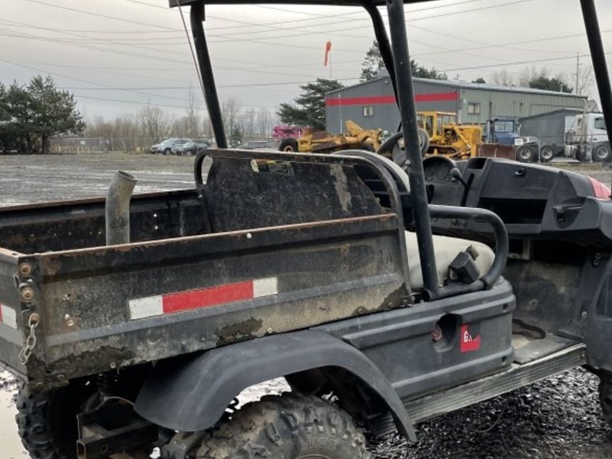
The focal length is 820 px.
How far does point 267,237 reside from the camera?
272 centimetres

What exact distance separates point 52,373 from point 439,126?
26.7 meters

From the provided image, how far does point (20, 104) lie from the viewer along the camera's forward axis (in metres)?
47.8

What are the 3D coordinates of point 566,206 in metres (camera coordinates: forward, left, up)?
(3.98, -1.28, 0.11)

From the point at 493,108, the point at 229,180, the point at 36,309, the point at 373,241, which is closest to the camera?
the point at 36,309

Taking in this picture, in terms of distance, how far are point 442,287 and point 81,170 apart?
2900cm

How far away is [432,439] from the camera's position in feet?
13.9

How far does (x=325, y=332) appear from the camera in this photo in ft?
9.34

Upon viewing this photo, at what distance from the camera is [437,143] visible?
960 inches

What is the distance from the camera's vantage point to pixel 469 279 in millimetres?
3387

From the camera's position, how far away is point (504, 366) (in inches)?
138

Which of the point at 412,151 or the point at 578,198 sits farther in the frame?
the point at 578,198

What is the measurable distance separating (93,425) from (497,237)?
5.90ft

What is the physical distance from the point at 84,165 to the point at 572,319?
33.1m

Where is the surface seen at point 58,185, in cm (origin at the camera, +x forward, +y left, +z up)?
(2215, 659, 116)

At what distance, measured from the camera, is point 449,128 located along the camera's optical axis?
26.7 m

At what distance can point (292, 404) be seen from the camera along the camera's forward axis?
9.06ft

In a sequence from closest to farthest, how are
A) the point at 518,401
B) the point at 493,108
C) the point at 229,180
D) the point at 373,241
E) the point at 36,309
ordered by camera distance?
1. the point at 36,309
2. the point at 373,241
3. the point at 229,180
4. the point at 518,401
5. the point at 493,108

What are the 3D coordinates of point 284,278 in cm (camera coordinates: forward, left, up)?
(279, 7, -17)

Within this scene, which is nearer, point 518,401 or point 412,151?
point 412,151

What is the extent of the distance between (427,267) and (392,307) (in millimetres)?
220

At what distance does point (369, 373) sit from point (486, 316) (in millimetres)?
741

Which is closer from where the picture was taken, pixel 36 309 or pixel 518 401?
pixel 36 309
